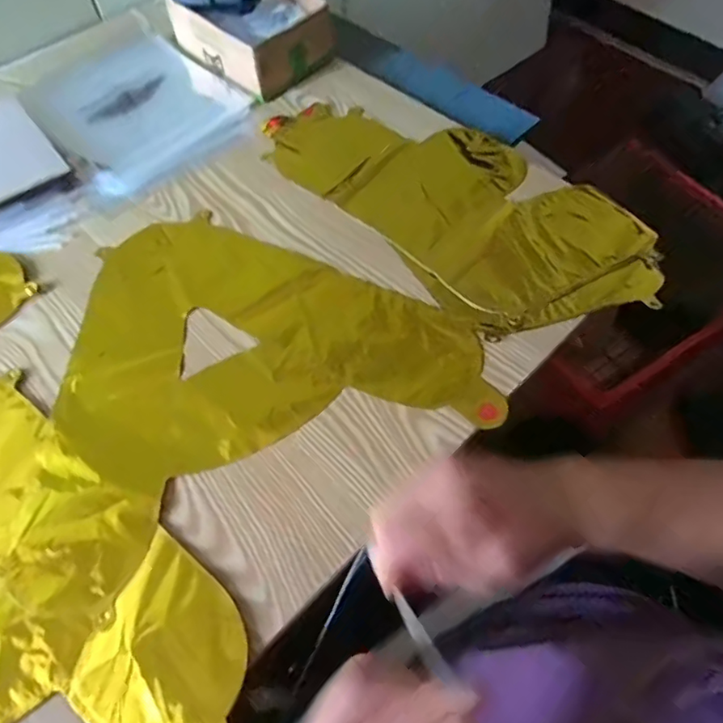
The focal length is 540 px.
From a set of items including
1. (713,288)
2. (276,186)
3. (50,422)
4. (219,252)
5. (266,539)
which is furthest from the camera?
(713,288)

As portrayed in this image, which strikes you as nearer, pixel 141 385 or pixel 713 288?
pixel 141 385

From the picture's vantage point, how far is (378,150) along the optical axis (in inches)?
24.43

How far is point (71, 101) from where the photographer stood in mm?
675

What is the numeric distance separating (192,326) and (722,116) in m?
1.994

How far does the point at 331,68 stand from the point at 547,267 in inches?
16.48

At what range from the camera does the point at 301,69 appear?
0.694 metres

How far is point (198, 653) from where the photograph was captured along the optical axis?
0.360 metres

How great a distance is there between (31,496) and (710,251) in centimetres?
99.5

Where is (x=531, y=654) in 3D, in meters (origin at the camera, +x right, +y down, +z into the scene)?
(0.107, 0.184, 0.341)

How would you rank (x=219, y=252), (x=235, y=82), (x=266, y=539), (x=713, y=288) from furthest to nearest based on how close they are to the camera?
(x=713, y=288), (x=235, y=82), (x=219, y=252), (x=266, y=539)

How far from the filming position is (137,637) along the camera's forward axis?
367 mm

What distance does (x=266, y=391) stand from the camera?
46.8 centimetres

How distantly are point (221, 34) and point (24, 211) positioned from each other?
311mm

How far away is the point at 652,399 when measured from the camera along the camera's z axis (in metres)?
0.815

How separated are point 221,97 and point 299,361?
0.488m

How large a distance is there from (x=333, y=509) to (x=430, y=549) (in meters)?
0.159

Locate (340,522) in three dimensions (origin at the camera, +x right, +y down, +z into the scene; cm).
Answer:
(-1.5, 12.1, 40.6)

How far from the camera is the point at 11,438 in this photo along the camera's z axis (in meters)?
0.450

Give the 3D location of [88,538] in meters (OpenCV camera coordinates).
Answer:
(-0.203, 0.131, 0.404)

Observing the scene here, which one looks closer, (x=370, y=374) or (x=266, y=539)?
(x=266, y=539)

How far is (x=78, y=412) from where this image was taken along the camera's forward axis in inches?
18.23

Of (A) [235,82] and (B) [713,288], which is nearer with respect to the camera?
(A) [235,82]
